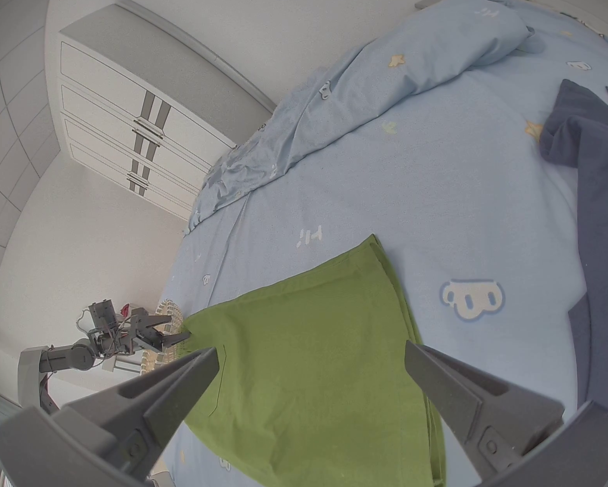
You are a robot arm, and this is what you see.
If you measured straight from point (312,201) to point (203,163) with a ruler, what would you get? Reply in plain English.
The distance of point (312,201) from point (203,163) is about 1349 millimeters.
If you measured straight from point (382,181) to point (444,276) with a ruler, what would you get? Reply in plain English.
The distance of point (382,181) from point (444,276) is about 152 millimeters.
If you measured straight from point (460,160) to point (275,434) with a ruler, what would you get? Reply in plain English.
The distance of point (460,160) from point (275,434) is about 369 millimeters.
